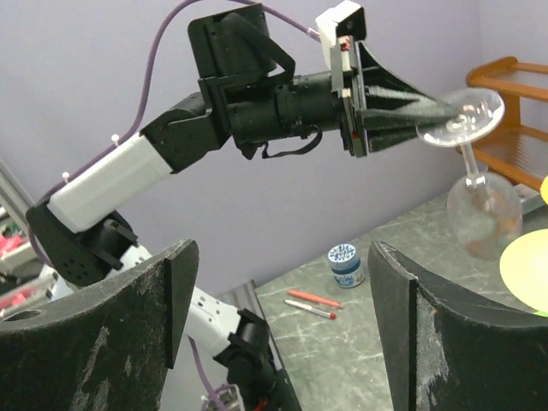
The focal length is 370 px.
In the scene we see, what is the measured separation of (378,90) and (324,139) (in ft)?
1.580

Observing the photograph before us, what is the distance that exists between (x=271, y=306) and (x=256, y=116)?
21.39 inches

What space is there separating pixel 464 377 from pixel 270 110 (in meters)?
0.315

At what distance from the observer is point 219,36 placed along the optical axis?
12.87 inches

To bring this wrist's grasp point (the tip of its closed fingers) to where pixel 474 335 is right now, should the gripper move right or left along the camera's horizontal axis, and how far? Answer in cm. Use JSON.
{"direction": "right", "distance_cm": 2.9}

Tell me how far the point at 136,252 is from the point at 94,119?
1.030 ft

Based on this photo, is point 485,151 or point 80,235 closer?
point 80,235

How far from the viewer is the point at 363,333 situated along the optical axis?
657 millimetres

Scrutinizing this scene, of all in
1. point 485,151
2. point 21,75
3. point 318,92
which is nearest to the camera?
point 318,92

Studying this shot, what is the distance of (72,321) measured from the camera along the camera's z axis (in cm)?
7.3

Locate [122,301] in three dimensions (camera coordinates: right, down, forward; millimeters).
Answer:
(-35, 23, 89)

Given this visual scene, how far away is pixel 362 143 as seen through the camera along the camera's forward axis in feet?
1.097

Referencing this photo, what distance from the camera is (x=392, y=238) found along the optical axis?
85.4cm

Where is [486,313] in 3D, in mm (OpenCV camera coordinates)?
(42, 21, 70)

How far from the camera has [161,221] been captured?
2.564 feet

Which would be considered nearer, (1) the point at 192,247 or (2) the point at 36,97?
(1) the point at 192,247

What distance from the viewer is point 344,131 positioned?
333mm

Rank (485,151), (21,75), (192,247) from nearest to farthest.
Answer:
1. (192,247)
2. (21,75)
3. (485,151)

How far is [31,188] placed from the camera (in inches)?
27.46

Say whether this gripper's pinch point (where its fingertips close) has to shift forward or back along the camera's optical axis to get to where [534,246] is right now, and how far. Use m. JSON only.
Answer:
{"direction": "forward", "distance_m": 0.100}

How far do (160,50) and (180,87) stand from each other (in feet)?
0.233

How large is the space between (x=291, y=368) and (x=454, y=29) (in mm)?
792

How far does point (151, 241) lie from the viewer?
2.593 ft

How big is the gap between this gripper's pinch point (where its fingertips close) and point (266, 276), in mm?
767

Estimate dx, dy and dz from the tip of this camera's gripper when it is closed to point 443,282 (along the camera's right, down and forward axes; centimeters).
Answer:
(4.0, 0.2, -5.6)

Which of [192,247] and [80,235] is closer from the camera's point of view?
[192,247]

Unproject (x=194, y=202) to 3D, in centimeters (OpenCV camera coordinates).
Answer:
(-16.3, -0.6, 78.5)
